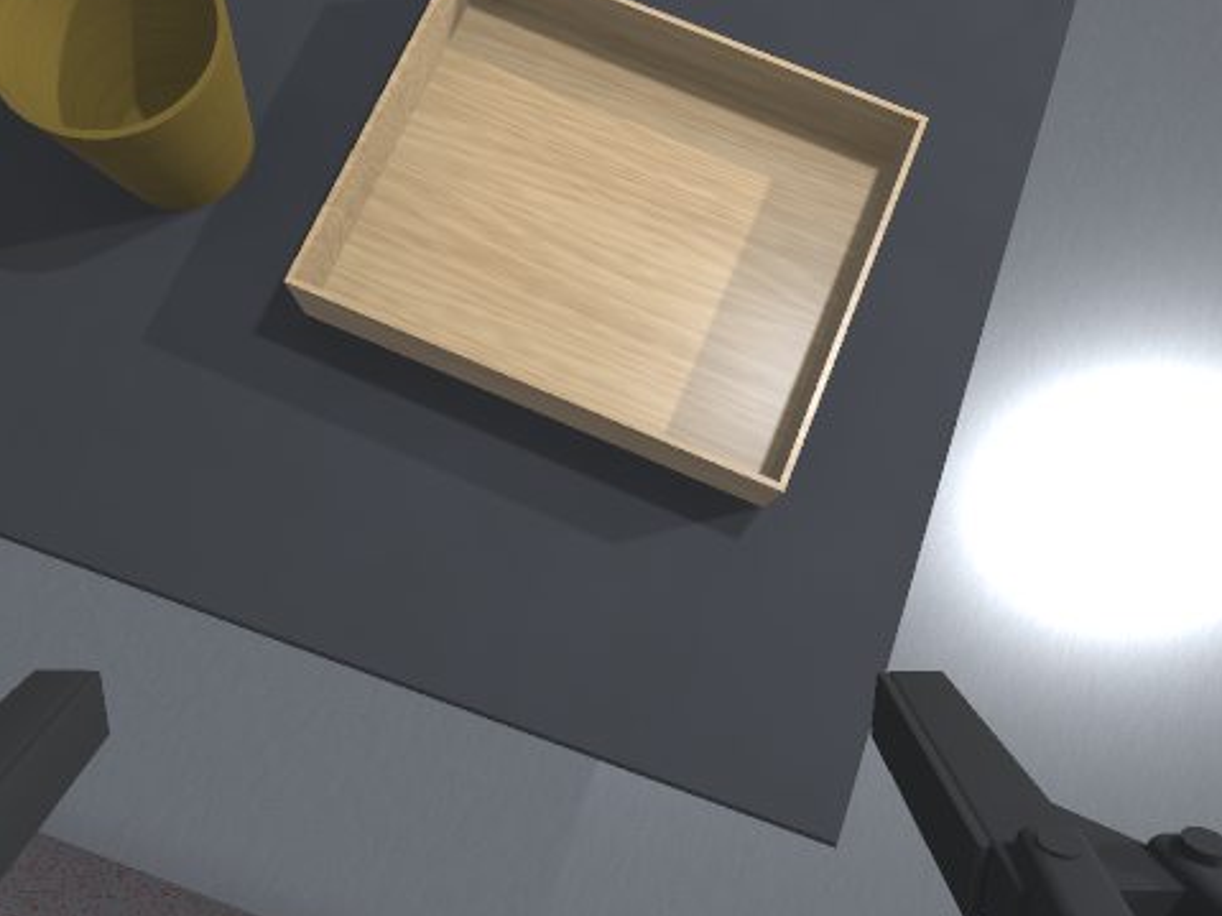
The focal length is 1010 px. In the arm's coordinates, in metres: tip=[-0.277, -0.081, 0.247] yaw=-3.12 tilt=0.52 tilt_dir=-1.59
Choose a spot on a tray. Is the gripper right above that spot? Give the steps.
Tray: pixel (611, 218)
Where the gripper would land: (520, 679)
Offset right in the image ≈ 0.035 m
Offset up in the image ≈ 0.183 m
Image right, in the arm's axes = (cos(yaw), sin(yaw)) = (cos(-3.12), sin(-3.12)) = (-1.000, -0.022)
Image up, in the arm's axes = (-sin(yaw), cos(yaw)) = (0.022, -1.000)
Move = offset right * image right + offset up * image up = 0.035 * (-1.000, -0.022) + 0.183 * (0.022, -1.000) = (-0.031, -0.184) m
Goal = tip + move = (-0.277, -0.081) + (-0.031, -0.184) = (-0.308, -0.265) m
Length of the move = sqrt((-0.031)^2 + (-0.184)^2) = 0.187 m
Lined up (within 0.02 m)? 0.187 >= 0.02, so no
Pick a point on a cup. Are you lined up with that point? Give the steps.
Cup: pixel (123, 62)
Where the gripper would land: (520, 679)
Offset right in the image ≈ -0.157 m
Offset up in the image ≈ 0.237 m
Image right, in the arm's axes = (cos(yaw), sin(yaw)) = (cos(-3.12), sin(-3.12)) = (-1.000, -0.022)
Image up, in the arm's axes = (-sin(yaw), cos(yaw)) = (0.022, -1.000)
Move = offset right * image right + offset up * image up = -0.157 * (-1.000, -0.022) + 0.237 * (0.022, -1.000) = (0.162, -0.234) m
Goal = tip + move = (-0.277, -0.081) + (0.162, -0.234) = (-0.115, -0.315) m
Length of the move = sqrt(0.162^2 + (-0.234)^2) = 0.285 m
Lined up (within 0.02 m)? 0.285 >= 0.02, so no
